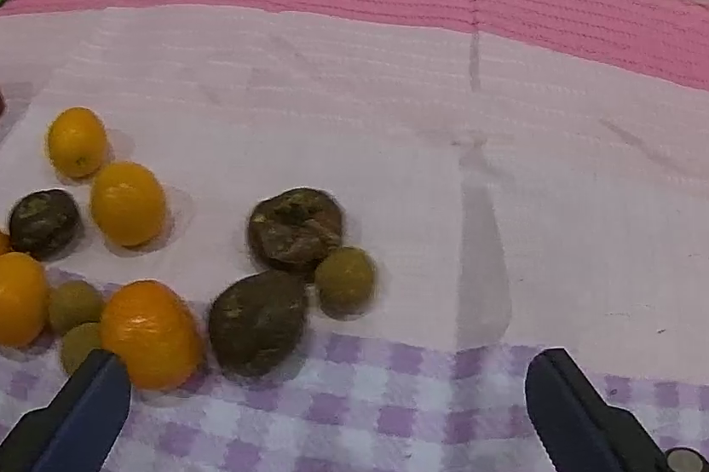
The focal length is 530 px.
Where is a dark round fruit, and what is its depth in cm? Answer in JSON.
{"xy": [258, 316], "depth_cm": 18.3}
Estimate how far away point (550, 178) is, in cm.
26.1
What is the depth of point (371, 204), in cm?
25.2
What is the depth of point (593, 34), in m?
0.36
